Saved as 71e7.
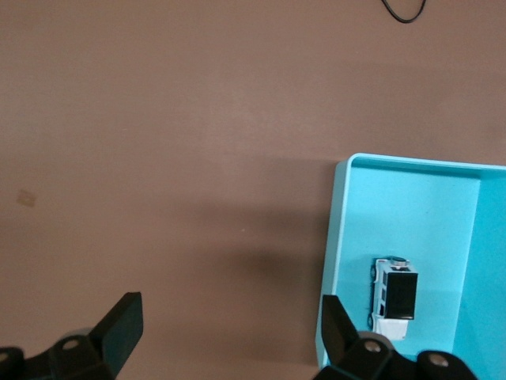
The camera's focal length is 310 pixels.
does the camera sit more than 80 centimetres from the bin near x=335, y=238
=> no
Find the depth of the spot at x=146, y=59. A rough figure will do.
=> 47 centimetres
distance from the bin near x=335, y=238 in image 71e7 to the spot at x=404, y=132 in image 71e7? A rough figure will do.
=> 20 centimetres
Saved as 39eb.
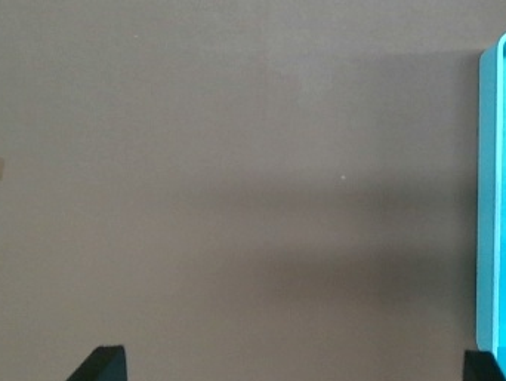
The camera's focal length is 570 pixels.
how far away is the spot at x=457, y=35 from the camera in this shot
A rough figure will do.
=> 52 centimetres
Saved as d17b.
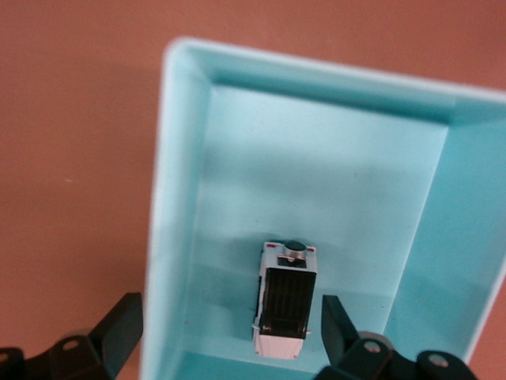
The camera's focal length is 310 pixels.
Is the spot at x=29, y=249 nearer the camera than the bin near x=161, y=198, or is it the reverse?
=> the bin near x=161, y=198
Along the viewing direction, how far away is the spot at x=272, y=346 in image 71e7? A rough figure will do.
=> 50 centimetres
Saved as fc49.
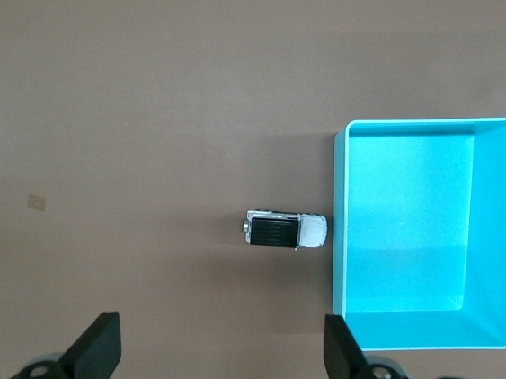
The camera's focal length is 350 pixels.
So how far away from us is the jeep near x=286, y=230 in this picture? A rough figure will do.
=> 52 centimetres
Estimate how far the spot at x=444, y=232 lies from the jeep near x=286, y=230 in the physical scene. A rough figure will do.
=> 27 centimetres
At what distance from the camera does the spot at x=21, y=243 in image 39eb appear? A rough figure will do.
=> 63 centimetres
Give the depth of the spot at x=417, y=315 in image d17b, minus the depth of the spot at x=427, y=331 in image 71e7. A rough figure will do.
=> -21 centimetres
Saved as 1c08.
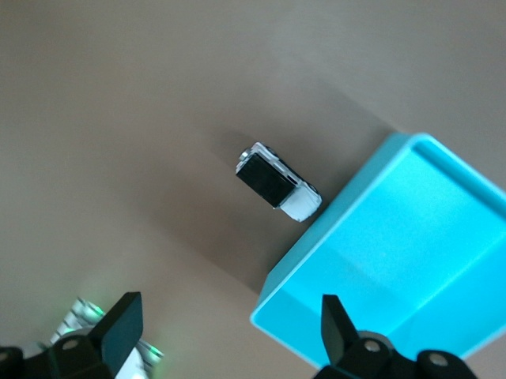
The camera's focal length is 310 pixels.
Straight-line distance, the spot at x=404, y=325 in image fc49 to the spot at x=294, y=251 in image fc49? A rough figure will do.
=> 20 centimetres
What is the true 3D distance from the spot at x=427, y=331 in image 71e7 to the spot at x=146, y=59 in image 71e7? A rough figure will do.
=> 62 centimetres
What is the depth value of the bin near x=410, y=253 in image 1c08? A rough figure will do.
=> 46 centimetres
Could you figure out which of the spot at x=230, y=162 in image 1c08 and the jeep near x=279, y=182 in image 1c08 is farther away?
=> the spot at x=230, y=162 in image 1c08
